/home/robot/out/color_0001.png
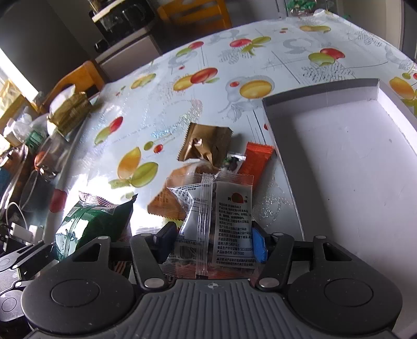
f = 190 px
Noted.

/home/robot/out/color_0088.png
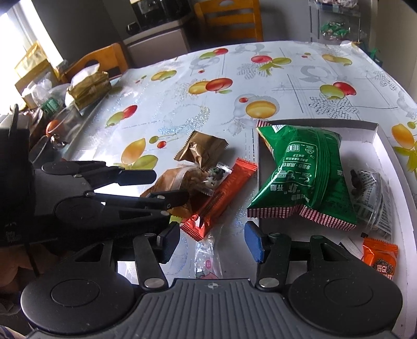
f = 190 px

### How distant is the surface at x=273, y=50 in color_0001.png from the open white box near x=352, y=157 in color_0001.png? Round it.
around 30 cm

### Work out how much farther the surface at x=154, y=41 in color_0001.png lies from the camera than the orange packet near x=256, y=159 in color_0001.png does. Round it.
around 66 cm

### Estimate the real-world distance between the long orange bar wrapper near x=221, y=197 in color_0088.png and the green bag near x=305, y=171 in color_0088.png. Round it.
around 10 cm

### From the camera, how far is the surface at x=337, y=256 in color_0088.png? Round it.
around 7 cm

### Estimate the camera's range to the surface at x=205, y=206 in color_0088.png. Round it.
around 23 cm

